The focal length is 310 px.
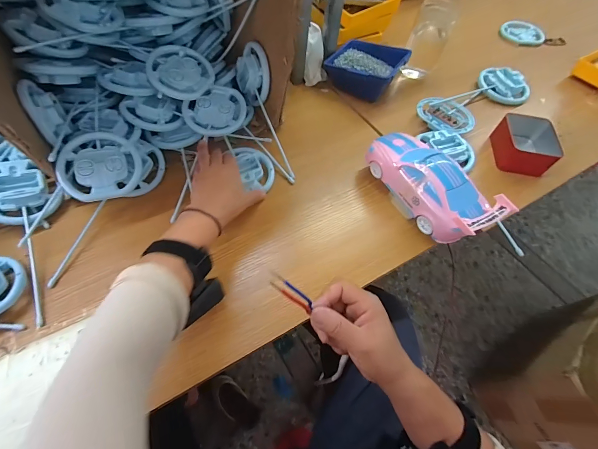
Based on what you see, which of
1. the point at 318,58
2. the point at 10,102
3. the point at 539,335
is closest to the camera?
the point at 10,102

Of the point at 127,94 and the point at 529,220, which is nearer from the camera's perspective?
the point at 127,94

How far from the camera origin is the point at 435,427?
0.318 metres

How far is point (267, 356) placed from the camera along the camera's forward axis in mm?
1071

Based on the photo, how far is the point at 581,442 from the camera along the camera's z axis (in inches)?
29.31

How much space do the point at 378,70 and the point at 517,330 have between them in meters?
0.971

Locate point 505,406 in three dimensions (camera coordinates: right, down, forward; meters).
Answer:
(0.616, 0.541, 0.996)

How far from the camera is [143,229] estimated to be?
0.430 meters

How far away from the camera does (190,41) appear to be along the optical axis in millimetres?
536

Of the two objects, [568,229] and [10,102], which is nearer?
[10,102]

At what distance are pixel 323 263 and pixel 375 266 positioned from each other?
0.076m

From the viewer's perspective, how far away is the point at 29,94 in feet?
1.268

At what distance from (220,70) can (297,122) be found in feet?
0.578

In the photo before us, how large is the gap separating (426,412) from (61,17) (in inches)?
25.48

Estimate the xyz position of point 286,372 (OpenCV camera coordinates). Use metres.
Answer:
(-0.045, 0.493, 1.060)

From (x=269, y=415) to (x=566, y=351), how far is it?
0.805 m

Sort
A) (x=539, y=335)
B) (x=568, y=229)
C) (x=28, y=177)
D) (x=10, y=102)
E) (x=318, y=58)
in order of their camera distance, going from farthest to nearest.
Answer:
(x=568, y=229) > (x=539, y=335) > (x=318, y=58) > (x=28, y=177) > (x=10, y=102)

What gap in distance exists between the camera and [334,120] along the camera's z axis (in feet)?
1.978

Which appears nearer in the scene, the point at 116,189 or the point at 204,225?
the point at 204,225

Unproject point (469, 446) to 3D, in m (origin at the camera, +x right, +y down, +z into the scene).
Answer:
(0.164, 0.214, 0.321)

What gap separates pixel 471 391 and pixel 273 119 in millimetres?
1059

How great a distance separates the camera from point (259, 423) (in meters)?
0.982

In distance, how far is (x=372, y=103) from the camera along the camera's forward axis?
2.007 ft
